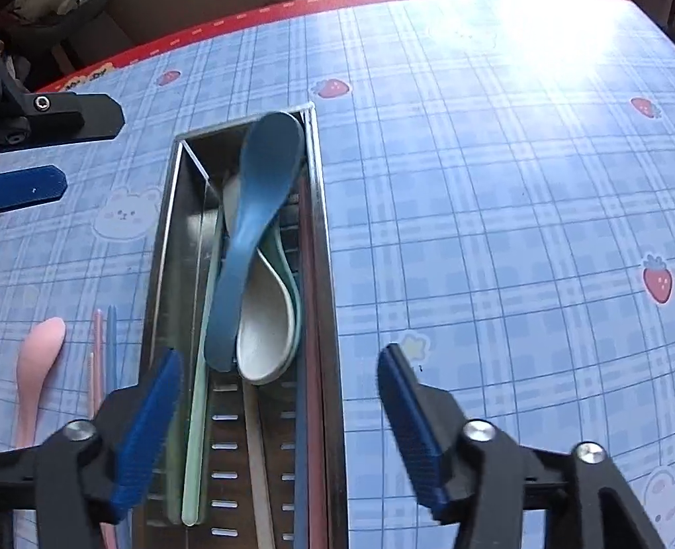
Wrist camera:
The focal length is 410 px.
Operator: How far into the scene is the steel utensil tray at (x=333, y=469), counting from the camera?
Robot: 0.146 meters
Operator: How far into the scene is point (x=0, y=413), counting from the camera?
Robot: 0.217 meters
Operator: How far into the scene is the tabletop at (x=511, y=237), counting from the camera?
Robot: 0.222 meters
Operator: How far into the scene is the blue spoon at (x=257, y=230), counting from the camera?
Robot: 0.213 meters
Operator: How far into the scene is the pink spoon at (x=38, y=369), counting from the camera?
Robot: 0.216 meters
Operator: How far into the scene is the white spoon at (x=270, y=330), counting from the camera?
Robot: 0.195 meters
